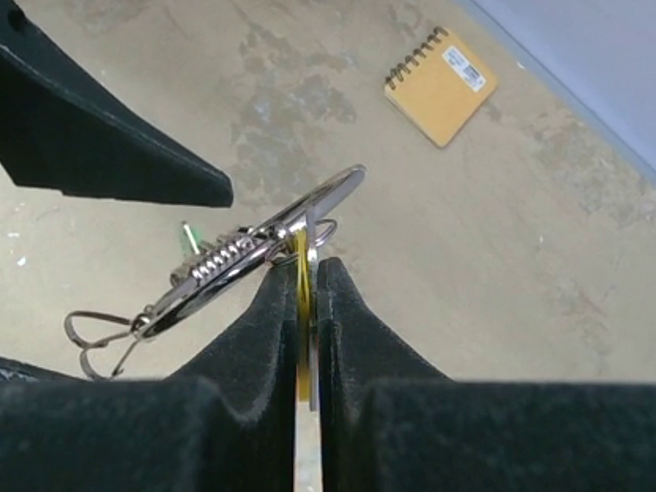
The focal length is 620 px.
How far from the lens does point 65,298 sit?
47.4 centimetres

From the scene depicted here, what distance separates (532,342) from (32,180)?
49.6cm

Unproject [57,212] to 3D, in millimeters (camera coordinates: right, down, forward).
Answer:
(-214, -27, 483)

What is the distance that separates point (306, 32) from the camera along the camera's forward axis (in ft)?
1.894

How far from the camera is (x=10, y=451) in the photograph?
33 mm

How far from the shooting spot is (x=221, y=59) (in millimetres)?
546

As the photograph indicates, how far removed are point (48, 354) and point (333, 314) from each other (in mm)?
423

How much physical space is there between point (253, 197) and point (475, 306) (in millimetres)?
227

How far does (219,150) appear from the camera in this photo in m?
0.532

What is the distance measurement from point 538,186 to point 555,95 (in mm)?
109

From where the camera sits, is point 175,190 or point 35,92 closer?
point 35,92

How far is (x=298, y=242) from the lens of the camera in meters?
0.141

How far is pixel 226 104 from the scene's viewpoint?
0.541m

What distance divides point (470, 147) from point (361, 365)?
55.4 centimetres

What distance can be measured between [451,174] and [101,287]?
333 millimetres

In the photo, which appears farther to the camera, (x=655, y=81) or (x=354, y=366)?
(x=655, y=81)

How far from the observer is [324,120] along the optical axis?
566mm

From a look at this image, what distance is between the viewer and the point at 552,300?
0.606 meters

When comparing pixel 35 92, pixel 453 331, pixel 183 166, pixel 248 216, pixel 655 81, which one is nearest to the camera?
pixel 35 92

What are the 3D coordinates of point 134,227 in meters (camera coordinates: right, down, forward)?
(-0.157, -0.015, 0.499)

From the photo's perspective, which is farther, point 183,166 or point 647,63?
point 647,63

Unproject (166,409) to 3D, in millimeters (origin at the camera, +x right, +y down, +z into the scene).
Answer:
(-9, 9, 34)

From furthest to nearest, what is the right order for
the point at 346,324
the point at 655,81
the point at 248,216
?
the point at 655,81
the point at 248,216
the point at 346,324
